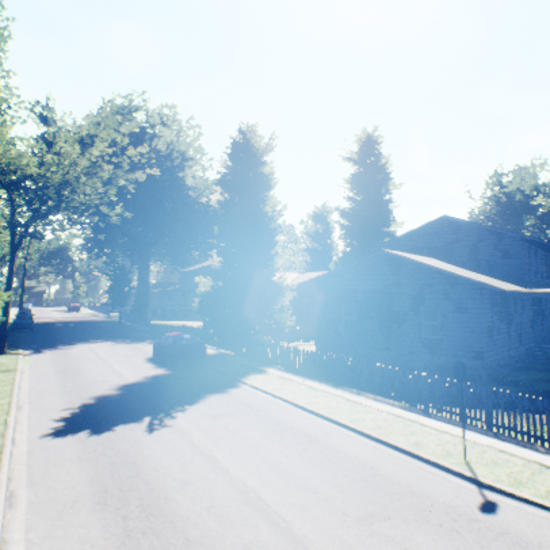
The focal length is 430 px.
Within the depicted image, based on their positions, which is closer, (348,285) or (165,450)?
(165,450)

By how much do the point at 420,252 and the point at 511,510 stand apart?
26.6m

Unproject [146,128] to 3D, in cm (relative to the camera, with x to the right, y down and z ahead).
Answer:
(-1652, -1935, 5564)

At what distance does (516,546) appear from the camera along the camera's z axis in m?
7.47

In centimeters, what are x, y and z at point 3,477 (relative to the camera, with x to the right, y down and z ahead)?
(-572, 421, 1028)

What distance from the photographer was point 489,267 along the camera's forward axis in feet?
98.7

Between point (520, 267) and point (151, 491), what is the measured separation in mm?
27553

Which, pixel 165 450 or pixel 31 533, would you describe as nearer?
pixel 31 533

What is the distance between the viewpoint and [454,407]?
1468 cm

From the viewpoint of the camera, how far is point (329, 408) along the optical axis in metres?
15.9

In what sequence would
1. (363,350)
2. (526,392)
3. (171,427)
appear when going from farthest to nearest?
(363,350) > (526,392) > (171,427)

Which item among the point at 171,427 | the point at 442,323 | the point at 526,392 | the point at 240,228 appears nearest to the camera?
the point at 171,427

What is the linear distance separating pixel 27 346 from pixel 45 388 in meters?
17.4

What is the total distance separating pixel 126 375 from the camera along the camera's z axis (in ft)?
74.3

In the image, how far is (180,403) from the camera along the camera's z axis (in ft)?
56.4

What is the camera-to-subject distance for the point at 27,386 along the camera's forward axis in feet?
66.2

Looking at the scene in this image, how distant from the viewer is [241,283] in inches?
1180

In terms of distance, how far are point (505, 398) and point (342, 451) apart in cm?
528

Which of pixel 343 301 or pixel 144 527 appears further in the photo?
pixel 343 301

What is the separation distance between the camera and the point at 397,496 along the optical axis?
30.7ft

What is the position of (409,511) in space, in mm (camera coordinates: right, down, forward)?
(2603, 4415, 8733)

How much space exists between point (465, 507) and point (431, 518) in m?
0.91

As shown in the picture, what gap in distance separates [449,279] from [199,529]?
17.9m
